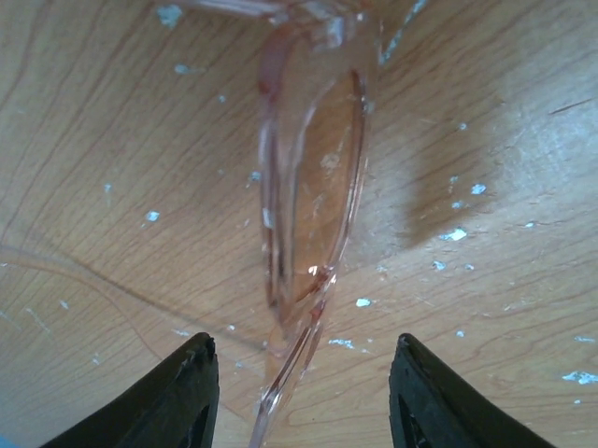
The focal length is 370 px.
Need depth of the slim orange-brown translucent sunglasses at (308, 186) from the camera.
Approximately 10.4 cm.
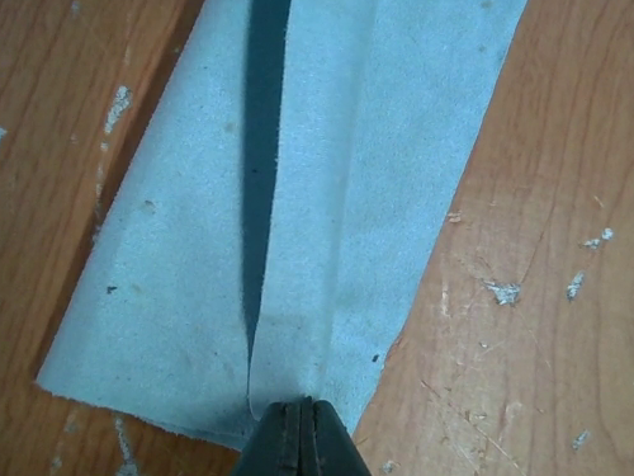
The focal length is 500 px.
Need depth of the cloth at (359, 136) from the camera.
Approximately 10.4 cm.
